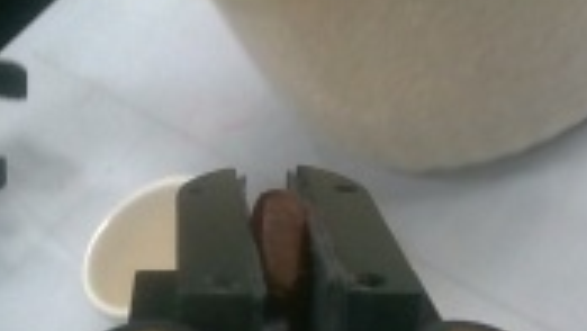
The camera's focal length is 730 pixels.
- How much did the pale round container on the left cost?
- Can't tell from a photo.
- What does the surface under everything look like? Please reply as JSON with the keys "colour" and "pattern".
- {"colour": "white or pale grey", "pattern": "mostly plain, with faint lines"}
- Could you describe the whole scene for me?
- Two dark gripper jaws reach up from the bottom of the photo, with a small brown, rounded object between them. To their left is a pale, round, open container, partly hidden by the gripper, and a large beige object with a curved edge fills the upper right. Everything is over a pale surface, and the picture is rather blurry.
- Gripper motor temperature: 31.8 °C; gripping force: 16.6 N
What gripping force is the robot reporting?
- The reported gripping force is 16.6 N.
- Which is nearer in depth, the cup at x=140, y=244 or the surface at x=48, y=133?
- the cup at x=140, y=244
